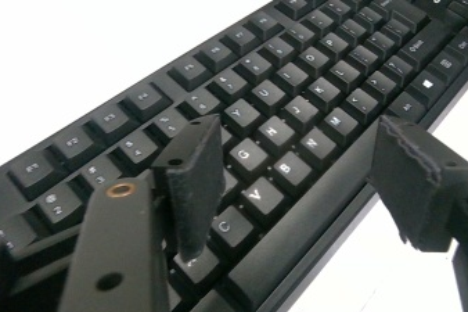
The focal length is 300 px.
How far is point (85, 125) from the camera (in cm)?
14.3
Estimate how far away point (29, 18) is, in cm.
20.7
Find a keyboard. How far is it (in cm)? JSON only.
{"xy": [320, 65], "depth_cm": 17.1}
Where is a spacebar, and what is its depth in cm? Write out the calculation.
Location: (265, 266)
Edges: (297, 204), (325, 229)
Span in the image = sqrt((325 - 297)^2 + (229 - 204)^2) = 38 px
Physical span: about 1.6 cm
Distance = focal length * physical span / span in the image = 300 * 1.6 / 38 = 12.6 cm
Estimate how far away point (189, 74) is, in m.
0.16
